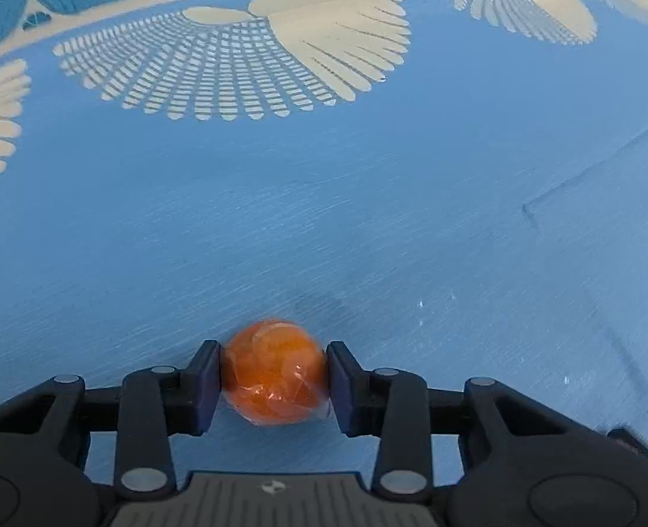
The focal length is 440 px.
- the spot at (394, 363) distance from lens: 178 mm
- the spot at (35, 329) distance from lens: 164 mm
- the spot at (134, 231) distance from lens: 193 mm
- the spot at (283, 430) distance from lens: 161 mm
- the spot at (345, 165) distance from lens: 225 mm
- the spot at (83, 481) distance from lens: 53 mm
